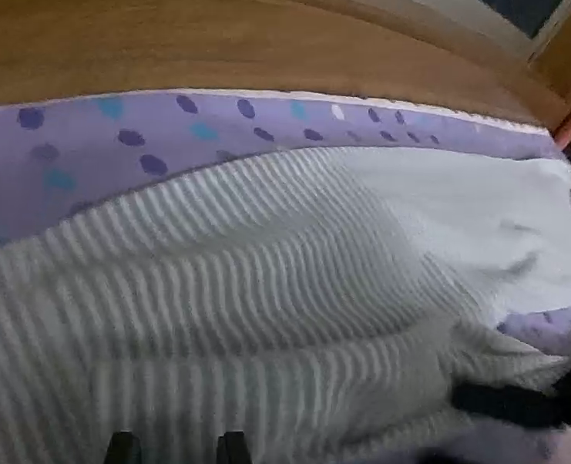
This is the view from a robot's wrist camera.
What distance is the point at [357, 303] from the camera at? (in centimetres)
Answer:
21.4 cm
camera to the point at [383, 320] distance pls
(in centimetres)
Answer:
21.4 cm
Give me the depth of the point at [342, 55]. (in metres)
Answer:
0.329 m
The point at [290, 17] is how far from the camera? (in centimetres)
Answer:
27.5 cm
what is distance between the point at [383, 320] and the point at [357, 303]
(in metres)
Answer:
0.014 m
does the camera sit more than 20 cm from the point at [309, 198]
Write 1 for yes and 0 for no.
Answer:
1
